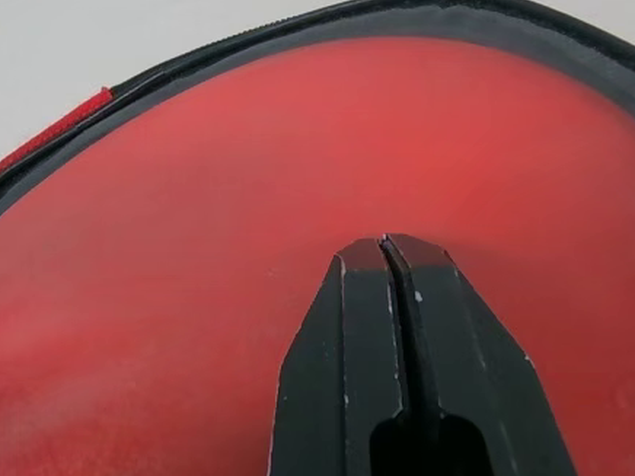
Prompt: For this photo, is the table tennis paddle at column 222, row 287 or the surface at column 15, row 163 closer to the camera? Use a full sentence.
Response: Comparing how far the table tennis paddle at column 222, row 287 and the surface at column 15, row 163 are from the camera, the nearer is the table tennis paddle at column 222, row 287.

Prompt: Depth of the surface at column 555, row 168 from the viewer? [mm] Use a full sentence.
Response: The camera is separated from the surface at column 555, row 168 by 114 mm.

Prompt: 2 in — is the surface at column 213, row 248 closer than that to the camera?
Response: no

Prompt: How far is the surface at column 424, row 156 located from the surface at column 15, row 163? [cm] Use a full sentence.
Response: The segment joining the surface at column 424, row 156 and the surface at column 15, row 163 has a length of 10.4 cm.

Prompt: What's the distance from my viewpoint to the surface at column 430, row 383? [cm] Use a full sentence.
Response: The surface at column 430, row 383 lies at roughly 6.6 cm from the camera.

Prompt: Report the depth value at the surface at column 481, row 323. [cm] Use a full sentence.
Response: From the viewpoint of this photo, the surface at column 481, row 323 is 7.2 cm away.

